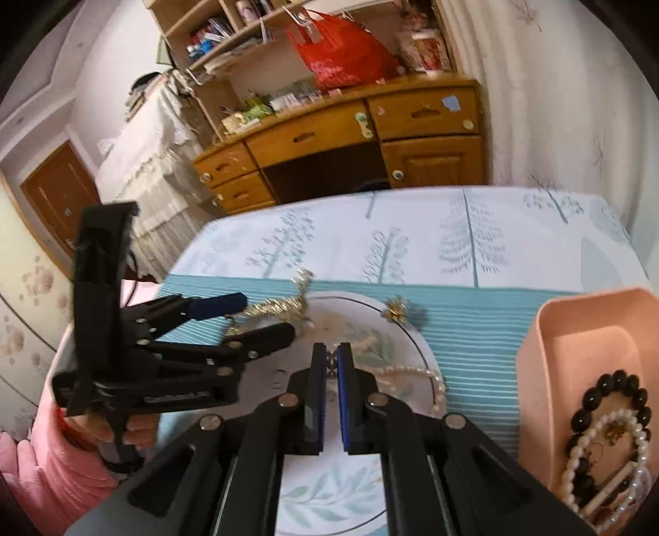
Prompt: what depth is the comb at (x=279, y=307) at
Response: about 9.0 inches

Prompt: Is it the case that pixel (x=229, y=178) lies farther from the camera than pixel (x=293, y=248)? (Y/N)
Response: Y

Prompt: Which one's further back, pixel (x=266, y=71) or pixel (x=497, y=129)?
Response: pixel (x=266, y=71)

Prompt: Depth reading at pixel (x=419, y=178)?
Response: about 30.6 inches

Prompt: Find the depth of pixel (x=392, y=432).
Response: about 2.4 inches

